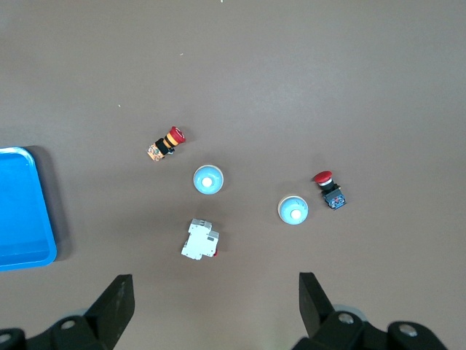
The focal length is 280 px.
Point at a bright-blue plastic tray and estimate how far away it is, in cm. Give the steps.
Location: (28, 246)
Edge pixels: (28, 152), (28, 267)
Size in the image = 267 - 152 = 115 px
Physical size: about 25.4 cm
Depth = focal length * physical size / size in the image = 280 * 25.4 / 115 = 61.8 cm
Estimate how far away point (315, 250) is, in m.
0.64
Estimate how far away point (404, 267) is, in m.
0.64
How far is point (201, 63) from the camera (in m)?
0.57
